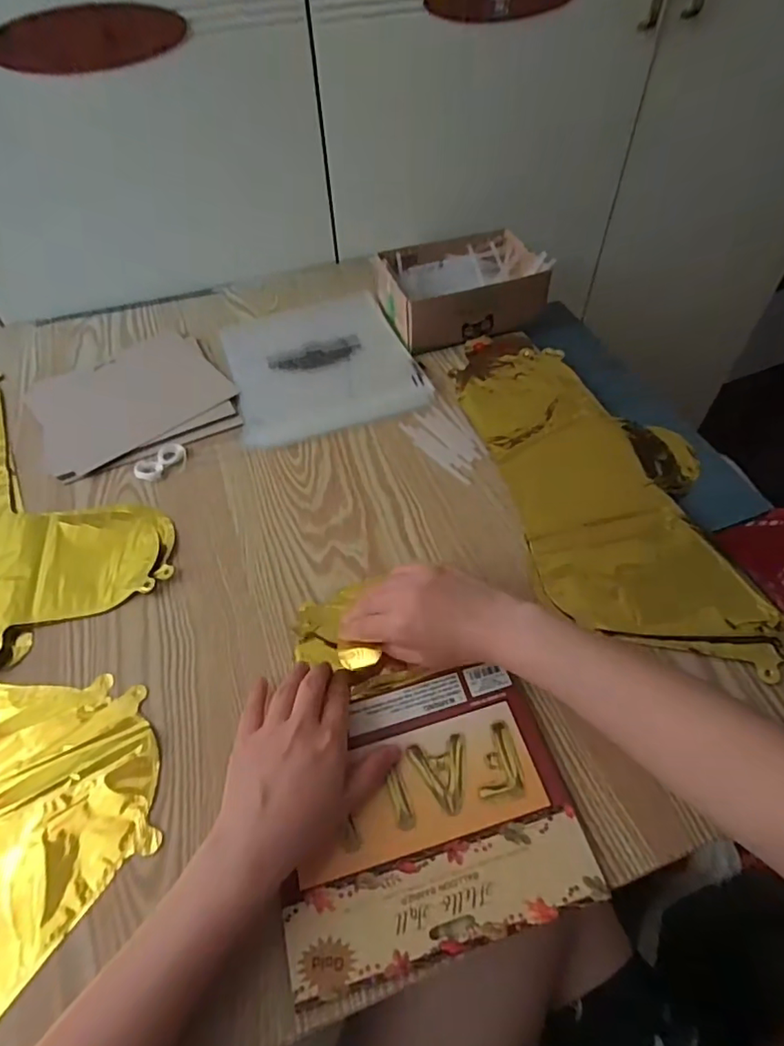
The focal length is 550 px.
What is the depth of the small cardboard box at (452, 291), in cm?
68.4
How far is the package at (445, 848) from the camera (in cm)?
36.8
